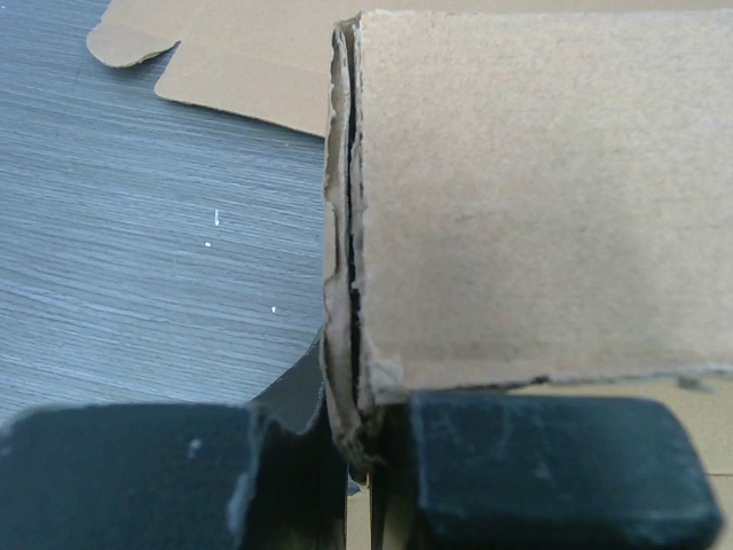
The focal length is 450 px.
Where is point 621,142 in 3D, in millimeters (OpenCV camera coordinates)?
(41, -22, 72)

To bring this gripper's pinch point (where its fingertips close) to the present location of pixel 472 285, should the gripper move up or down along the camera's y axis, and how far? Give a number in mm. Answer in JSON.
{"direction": "up", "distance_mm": 17}

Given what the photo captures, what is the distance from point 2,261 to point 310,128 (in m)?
0.191

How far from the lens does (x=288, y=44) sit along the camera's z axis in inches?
12.21

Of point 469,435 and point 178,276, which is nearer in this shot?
point 469,435

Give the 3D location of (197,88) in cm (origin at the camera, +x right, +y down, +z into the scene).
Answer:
(-11.1, -12.3, 29.2)

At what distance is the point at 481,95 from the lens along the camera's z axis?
0.073 m

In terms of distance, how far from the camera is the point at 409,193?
6.8 centimetres

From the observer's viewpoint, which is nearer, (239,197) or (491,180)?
(491,180)

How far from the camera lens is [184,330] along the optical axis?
0.235m

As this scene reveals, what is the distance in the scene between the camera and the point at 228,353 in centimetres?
23.1

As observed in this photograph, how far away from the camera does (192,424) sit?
0.033 meters

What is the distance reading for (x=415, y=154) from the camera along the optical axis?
0.070 m

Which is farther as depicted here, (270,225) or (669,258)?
(270,225)

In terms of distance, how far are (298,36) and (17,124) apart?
0.191 meters

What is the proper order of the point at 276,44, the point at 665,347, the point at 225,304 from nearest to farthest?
the point at 665,347 → the point at 225,304 → the point at 276,44

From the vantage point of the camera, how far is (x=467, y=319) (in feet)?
0.202

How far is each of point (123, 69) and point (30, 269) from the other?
0.488ft

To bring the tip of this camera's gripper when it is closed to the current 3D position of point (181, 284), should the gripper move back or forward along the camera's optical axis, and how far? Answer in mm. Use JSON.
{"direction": "forward", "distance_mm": 95}

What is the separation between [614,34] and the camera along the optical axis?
0.079 m

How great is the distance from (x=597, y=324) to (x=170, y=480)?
0.056 meters

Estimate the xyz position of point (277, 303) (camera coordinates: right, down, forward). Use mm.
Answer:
(-48, 14, 241)

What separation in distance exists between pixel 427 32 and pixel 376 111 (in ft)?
0.063

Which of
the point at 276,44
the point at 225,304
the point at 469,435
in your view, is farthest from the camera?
the point at 276,44

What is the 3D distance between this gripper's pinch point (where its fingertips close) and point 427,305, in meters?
0.089

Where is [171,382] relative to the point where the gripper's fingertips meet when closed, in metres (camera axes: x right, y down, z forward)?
(-0.095, 0.034, 0.076)
